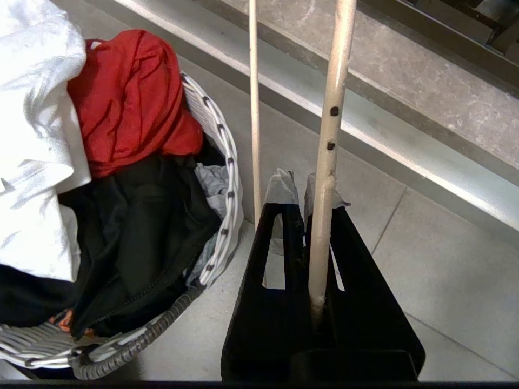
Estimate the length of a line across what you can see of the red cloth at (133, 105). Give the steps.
Actual size ≈ 12.0 cm
Opposite edges: (114, 37), (147, 155)
Size in the image = sqrt((147 - 114)^2 + (155 - 37)^2) = 123 px
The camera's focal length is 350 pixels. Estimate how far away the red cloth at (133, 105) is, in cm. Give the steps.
Distance = focal length * actual size / size in the image = 350 * 12.0 / 123 = 34.1 cm
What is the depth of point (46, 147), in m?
0.286
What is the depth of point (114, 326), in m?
0.363
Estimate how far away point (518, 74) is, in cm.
42.3
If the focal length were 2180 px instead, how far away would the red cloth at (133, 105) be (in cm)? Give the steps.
Distance = focal length * actual size / size in the image = 2180 * 12.0 / 123 = 212.7 cm
